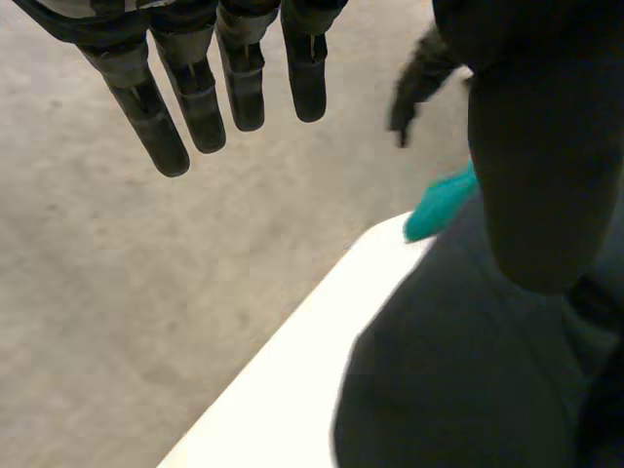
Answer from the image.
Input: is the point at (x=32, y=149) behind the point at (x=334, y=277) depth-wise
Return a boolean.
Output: false
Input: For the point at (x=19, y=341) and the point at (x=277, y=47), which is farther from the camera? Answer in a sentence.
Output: The more distant is the point at (x=277, y=47).
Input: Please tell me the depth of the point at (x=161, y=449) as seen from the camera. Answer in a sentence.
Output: I'd say 24.2 inches.
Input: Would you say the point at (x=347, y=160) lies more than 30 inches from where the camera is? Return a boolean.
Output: true
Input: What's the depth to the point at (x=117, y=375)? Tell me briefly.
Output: Looks like 23.8 inches.
